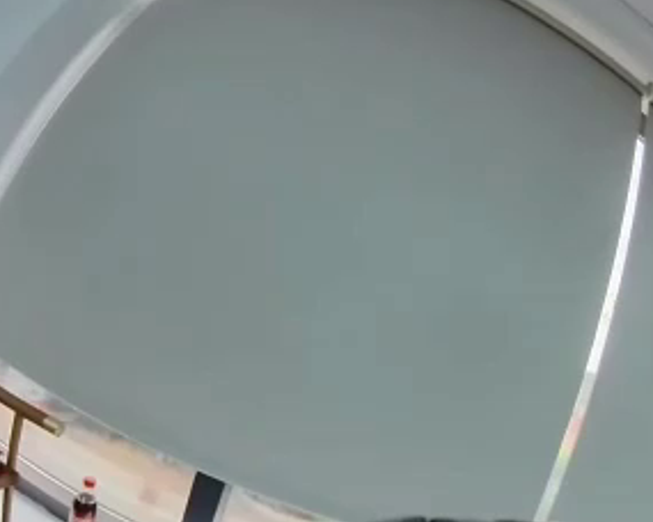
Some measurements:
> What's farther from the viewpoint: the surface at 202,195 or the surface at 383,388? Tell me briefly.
The surface at 202,195.
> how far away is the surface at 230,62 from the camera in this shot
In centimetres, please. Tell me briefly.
That's 99 centimetres.
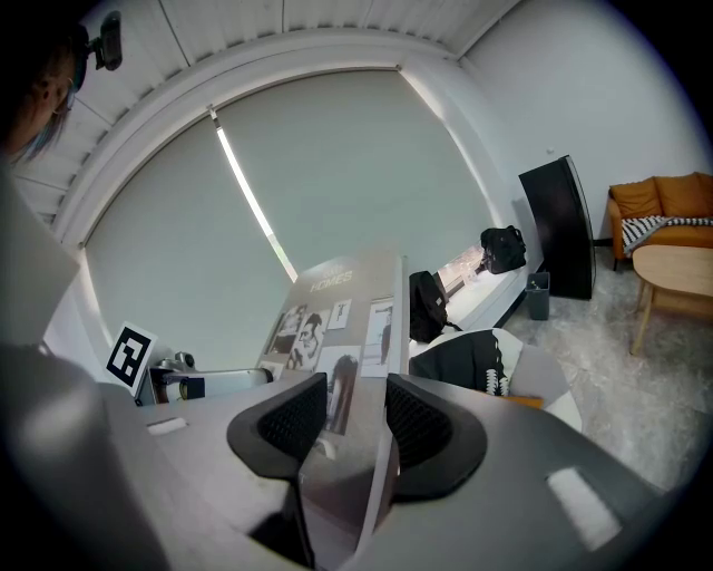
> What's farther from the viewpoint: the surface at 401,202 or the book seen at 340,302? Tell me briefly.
The surface at 401,202.
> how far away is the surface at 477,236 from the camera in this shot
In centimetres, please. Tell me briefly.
That's 123 centimetres.
